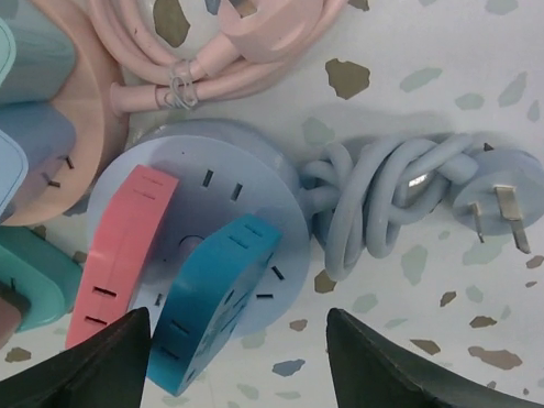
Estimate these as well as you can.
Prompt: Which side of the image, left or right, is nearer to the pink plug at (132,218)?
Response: left

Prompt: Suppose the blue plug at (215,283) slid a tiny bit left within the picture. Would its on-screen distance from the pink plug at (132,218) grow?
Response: no

